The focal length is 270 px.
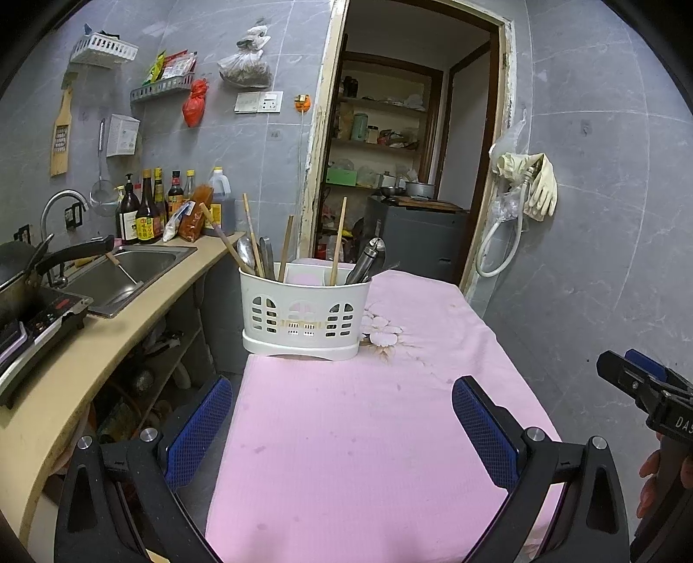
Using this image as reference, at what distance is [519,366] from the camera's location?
828 millimetres

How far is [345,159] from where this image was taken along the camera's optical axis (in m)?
2.027

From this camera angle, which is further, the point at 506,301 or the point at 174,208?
the point at 506,301

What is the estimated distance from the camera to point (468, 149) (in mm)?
1342

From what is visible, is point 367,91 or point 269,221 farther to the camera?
point 367,91

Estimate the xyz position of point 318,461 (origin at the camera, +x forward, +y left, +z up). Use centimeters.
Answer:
(25.4, 2.6, -17.5)

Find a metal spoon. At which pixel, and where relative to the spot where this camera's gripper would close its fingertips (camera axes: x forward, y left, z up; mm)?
(245,253), offset (253, 147, 107)

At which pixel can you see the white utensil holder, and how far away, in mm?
(305,313), 363 mm

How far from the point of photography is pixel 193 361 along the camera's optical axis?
110.2 cm

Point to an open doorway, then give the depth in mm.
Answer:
(399,143), 1925 mm

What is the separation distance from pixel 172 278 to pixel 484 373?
70.3 cm

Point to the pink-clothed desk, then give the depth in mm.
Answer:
(359, 454), 268 mm

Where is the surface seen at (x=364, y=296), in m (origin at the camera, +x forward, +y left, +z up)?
(0.381, -0.031, 0.007)

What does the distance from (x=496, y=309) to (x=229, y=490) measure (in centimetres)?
115.7

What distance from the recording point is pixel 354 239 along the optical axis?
1995mm

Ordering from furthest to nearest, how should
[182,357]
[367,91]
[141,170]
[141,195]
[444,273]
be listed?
[367,91], [444,273], [182,357], [141,170], [141,195]

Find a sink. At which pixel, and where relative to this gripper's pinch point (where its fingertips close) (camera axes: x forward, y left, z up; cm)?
[129, 269], offset (57.3, 73.9, 14.8)

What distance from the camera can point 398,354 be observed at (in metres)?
0.445

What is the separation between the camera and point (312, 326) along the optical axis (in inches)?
14.76

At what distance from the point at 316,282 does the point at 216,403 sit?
1.771 ft

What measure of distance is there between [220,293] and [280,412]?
2.946ft

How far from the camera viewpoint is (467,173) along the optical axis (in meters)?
1.374
